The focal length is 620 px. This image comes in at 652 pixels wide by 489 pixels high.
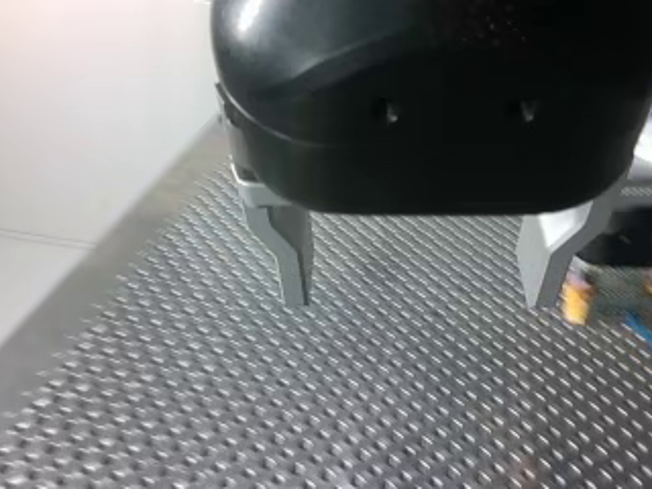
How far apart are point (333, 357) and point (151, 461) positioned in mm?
152

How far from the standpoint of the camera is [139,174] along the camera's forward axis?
1.575 m

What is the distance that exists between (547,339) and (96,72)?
4.085 ft

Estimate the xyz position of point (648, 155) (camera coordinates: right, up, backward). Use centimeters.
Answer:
(14.4, 4.0, -27.0)

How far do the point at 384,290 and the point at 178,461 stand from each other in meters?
0.235

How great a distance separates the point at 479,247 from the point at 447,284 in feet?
0.250

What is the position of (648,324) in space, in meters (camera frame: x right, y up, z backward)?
(0.211, -0.053, -0.391)

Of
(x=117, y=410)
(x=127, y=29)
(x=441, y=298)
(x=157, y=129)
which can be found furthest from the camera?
(x=157, y=129)

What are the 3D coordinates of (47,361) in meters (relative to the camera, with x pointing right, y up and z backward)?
(-0.210, -0.089, -0.485)

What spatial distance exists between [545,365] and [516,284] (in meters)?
0.107

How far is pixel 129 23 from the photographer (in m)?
1.353

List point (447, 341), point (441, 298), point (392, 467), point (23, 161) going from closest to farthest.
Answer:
1. point (392, 467)
2. point (447, 341)
3. point (441, 298)
4. point (23, 161)

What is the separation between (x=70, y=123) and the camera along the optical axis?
1.533 meters

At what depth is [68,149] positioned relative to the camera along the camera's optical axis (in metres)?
1.581

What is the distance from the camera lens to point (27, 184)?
5.504ft

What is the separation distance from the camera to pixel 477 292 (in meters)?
0.561

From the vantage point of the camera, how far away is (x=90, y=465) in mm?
409

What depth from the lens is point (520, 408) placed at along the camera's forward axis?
449mm

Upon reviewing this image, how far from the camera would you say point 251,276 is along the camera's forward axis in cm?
57.8

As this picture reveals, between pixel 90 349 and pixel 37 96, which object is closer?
pixel 90 349

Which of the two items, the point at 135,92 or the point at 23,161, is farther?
the point at 23,161

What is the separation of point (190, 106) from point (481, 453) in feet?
3.895

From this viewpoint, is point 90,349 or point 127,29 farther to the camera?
point 127,29
